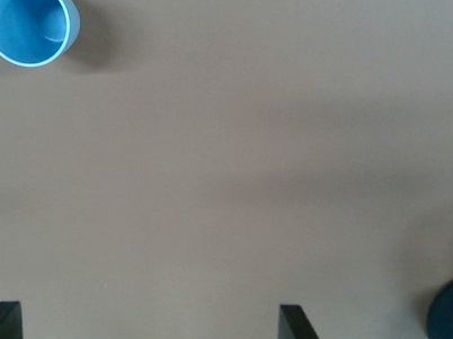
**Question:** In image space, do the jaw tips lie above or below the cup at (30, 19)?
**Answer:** below

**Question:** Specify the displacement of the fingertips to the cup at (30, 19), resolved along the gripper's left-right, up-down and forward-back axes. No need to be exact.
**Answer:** left: 15 centimeters, up: 17 centimeters, forward: 34 centimeters

